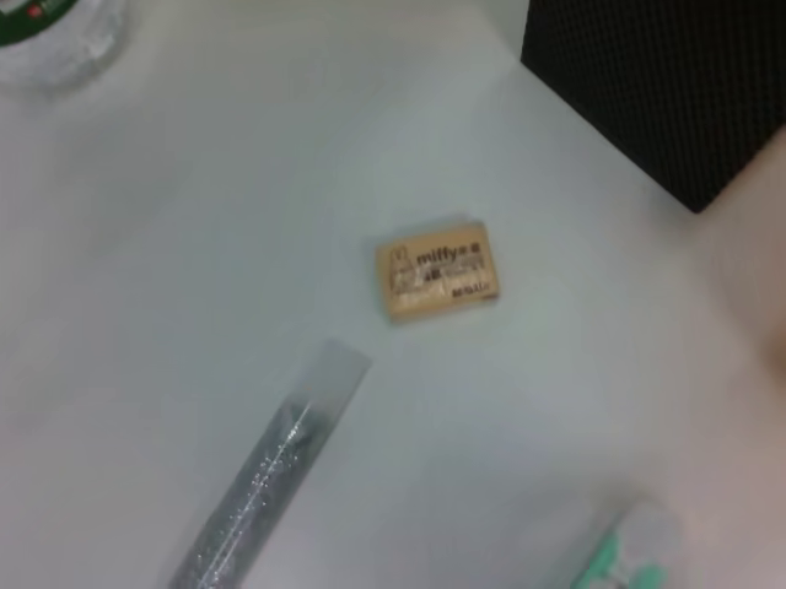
<question>the eraser how wide
No need to be exact.</question>
<answer>22 millimeters</answer>
<question>Length of the straight line joining the pen holder near (663, 74) and the eraser near (439, 270)? No need to be exact.</question>
<answer>72 millimeters</answer>
<question>How far does the eraser lie from the point of view of this shot? No need to be exact.</question>
<answer>198 millimeters</answer>
<question>The pen holder is how far from the camera? No need to be exact.</question>
<answer>176 millimeters</answer>
<question>At what distance from the camera does the glue appear? No need to be exact.</question>
<answer>198 millimeters</answer>
